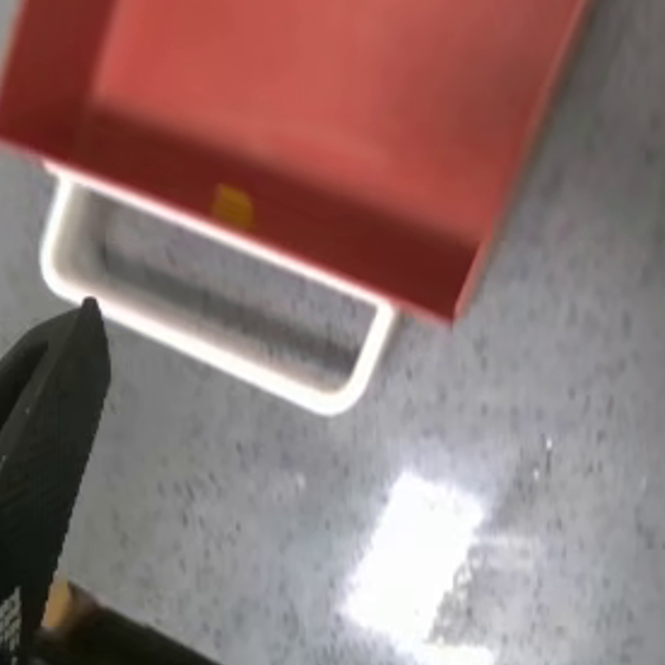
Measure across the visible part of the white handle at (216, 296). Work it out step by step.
Actual span: about 14.8 cm
Edges: (49, 222), (375, 367)
Apparent span = sqrt((375 - 49)^2 + (367 - 222)^2) = 357 px
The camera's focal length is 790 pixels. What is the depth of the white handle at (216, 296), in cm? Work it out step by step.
Distance from the camera = focal length * actual span / apparent span = 790 * 14.8 / 357 = 32.8 cm
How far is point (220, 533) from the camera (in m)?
0.36
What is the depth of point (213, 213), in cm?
28.5
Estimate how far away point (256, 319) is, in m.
0.34
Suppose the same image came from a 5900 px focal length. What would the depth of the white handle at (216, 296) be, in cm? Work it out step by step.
Distance from the camera = focal length * actual span / apparent span = 5900 * 14.8 / 357 = 244.6 cm
